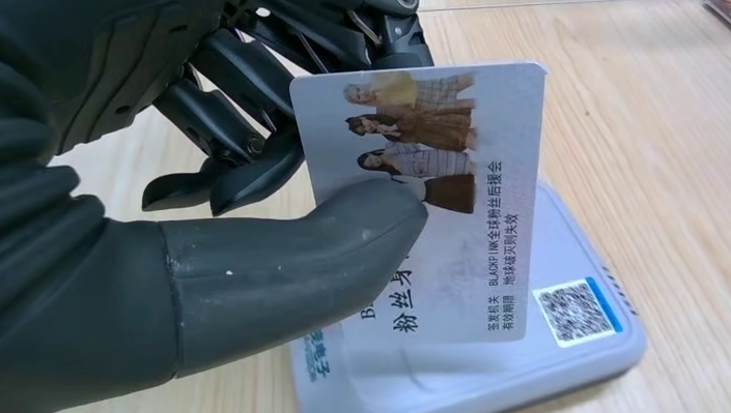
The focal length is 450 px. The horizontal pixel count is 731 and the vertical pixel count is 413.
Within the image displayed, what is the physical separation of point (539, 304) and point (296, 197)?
125 millimetres

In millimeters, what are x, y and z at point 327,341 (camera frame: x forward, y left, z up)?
(157, 13, -47)

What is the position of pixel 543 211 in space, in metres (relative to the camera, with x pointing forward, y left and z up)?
(0.184, -0.074, -0.002)

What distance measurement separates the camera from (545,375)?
14.6cm

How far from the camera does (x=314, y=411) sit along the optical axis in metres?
0.146

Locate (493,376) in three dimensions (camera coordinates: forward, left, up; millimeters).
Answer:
(146, -42, -56)

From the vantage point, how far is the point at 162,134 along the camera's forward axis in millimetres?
253

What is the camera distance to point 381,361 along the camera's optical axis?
15.3 cm

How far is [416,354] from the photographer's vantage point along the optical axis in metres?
0.153

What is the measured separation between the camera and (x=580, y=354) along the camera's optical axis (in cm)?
14.9

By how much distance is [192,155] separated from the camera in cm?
24.4

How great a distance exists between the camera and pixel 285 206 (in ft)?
0.734

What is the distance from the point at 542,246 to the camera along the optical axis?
174mm
